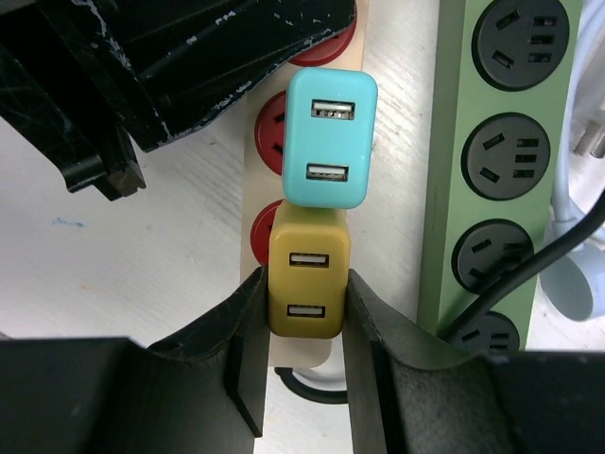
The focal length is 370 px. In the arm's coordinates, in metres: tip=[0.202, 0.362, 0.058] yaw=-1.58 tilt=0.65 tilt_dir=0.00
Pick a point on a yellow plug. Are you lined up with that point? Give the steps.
Yellow plug: pixel (309, 241)
Going straight down, the gripper lands at: (306, 277)
Offset right in the picture ≈ 0.002 m
Offset up in the picture ≈ 0.022 m
Picture right, in the arm's axes = (cos(yaw), sin(yaw)) = (cos(-1.58), sin(-1.58)) = (-0.009, -1.000)
Picture up, in the arm's axes = (-sin(yaw), cos(yaw)) = (1.000, -0.009)
Move = offset right × picture right + offset up × picture up = 0.002 × (-0.009, -1.000) + 0.022 × (1.000, -0.009) = (0.022, -0.002) m
Goal = tip + move = (0.202, 0.362) + (0.022, -0.002) = (0.224, 0.360) m
Distance to move = √(0.022² + (-0.002)²) = 0.022 m
Lined up (within 0.02 m)? 0.022 ≥ 0.02, so no
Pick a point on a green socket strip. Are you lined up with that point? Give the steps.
Green socket strip: pixel (467, 98)
Going straight down, the gripper lands at: (306, 277)
Offset right in the picture ≈ 0.065 m
Offset up in the picture ≈ 0.071 m
Picture right, in the arm's axes = (cos(yaw), sin(yaw)) = (cos(-1.58), sin(-1.58)) = (-0.009, -1.000)
Picture up, in the arm's axes = (-sin(yaw), cos(yaw)) = (1.000, -0.009)
Move = offset right × picture right + offset up × picture up = 0.065 × (-0.009, -1.000) + 0.071 × (1.000, -0.009) = (0.070, -0.066) m
Goal = tip + move = (0.202, 0.362) + (0.070, -0.066) = (0.272, 0.296) m
Distance to move = √(0.070² + (-0.066)²) = 0.096 m
Lined up (within 0.02 m)? 0.096 ≥ 0.02, so no
